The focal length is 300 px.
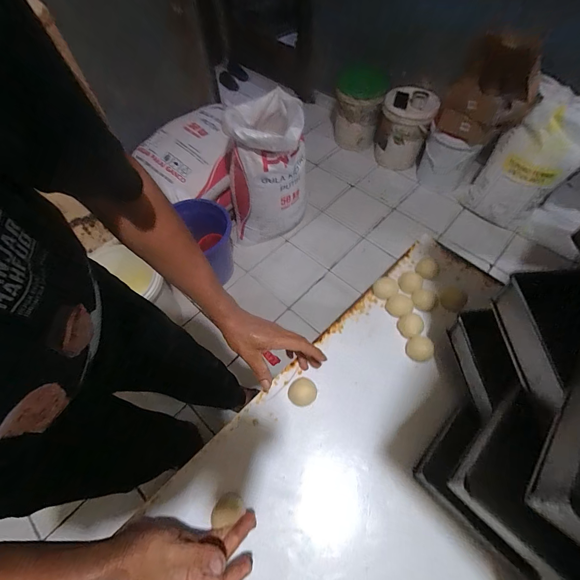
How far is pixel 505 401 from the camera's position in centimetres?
35.3

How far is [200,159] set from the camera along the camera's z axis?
1.509m

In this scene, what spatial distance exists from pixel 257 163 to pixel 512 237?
1.444m

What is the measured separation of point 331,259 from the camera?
5.467 feet

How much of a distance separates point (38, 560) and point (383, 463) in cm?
42.4

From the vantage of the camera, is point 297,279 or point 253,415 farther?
point 297,279

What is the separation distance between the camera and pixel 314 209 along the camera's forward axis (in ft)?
6.405

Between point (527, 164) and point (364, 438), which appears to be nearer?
point (364, 438)

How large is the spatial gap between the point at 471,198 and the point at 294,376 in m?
1.639

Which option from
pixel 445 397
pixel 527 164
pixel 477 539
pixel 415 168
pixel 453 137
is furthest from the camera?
pixel 415 168

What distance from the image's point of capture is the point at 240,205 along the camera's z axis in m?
1.446

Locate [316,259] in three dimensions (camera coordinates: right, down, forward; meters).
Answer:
(0.147, -0.169, 1.659)

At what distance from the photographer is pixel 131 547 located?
336mm

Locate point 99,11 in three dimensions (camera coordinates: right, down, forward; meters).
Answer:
(-0.806, -1.177, 1.279)

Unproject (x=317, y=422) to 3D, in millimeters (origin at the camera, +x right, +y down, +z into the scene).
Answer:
(45, 215, 491)

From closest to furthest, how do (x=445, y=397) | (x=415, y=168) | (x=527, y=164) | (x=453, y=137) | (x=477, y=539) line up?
(x=477, y=539) < (x=445, y=397) < (x=527, y=164) < (x=453, y=137) < (x=415, y=168)

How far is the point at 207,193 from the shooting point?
1526 mm

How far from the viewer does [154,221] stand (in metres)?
0.371

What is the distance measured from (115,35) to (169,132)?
415mm

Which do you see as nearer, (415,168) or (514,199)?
(514,199)

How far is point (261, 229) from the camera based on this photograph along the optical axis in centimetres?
157.0

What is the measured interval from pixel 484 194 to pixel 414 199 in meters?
0.364

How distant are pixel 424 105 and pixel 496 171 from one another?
569 mm
